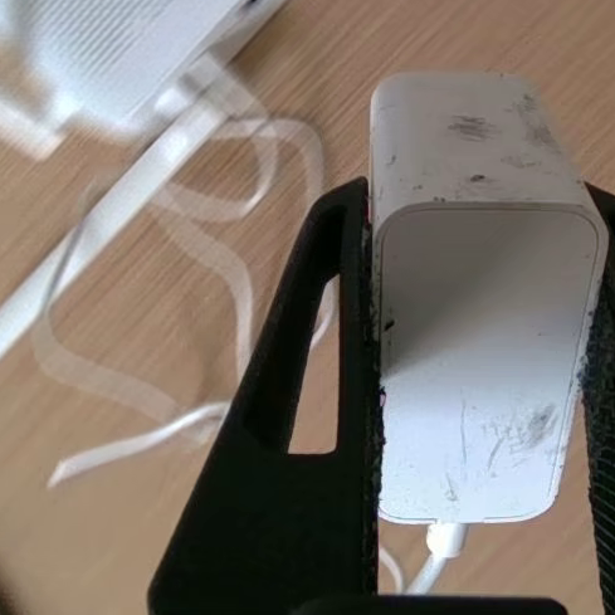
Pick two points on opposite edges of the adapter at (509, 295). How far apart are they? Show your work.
Actual size: about 2.9 cm
Opposite edges: (375, 300), (598, 293)
Size in pixels = sqrt((598 - 375)^2 + (300 - 293)^2) = 223 px
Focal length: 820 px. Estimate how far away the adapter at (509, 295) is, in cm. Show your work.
Depth = focal length * actual size / size in pixels = 820 * 2.9 / 223 = 10.7 cm
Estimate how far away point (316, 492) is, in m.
0.079
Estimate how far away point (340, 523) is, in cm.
7.6
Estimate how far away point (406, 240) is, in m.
0.101
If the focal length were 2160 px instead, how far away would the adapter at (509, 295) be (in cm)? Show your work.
Depth = focal length * actual size / size in pixels = 2160 * 2.9 / 223 = 28.1 cm
